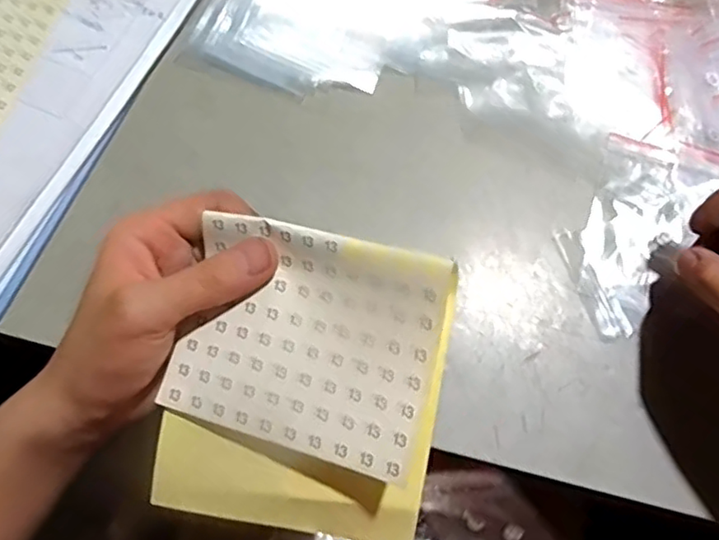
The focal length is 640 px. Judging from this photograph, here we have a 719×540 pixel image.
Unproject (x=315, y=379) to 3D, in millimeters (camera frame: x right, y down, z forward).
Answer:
(-20, 48, 287)

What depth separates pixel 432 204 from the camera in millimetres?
392

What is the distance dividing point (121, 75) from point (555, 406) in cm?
32.6

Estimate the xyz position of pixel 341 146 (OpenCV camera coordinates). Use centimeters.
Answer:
(-1.1, -7.8, 40.0)

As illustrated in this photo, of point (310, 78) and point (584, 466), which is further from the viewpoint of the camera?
point (310, 78)

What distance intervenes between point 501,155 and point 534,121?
33 millimetres

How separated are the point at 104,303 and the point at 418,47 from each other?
25.4 cm

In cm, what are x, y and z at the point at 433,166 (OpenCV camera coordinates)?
(4.7, -6.5, 39.8)

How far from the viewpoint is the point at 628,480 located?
0.34 m

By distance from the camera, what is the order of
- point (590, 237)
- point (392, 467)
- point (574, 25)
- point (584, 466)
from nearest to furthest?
point (392, 467) < point (584, 466) < point (590, 237) < point (574, 25)

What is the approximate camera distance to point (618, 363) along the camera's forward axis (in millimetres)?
357

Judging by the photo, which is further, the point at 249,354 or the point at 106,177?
the point at 106,177

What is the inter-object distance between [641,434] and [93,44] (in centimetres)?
40.1

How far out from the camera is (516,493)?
0.36 metres

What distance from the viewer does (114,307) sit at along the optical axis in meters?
0.28

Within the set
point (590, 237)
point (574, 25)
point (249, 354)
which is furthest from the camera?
point (574, 25)

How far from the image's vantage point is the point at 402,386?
27.4 centimetres

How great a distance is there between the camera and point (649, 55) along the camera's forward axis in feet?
1.34

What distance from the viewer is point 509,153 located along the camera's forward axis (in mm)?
400

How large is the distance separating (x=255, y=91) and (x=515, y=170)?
0.17 metres

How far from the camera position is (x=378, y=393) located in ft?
0.91

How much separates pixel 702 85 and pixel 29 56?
43.0 cm

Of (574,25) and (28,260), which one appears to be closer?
(28,260)
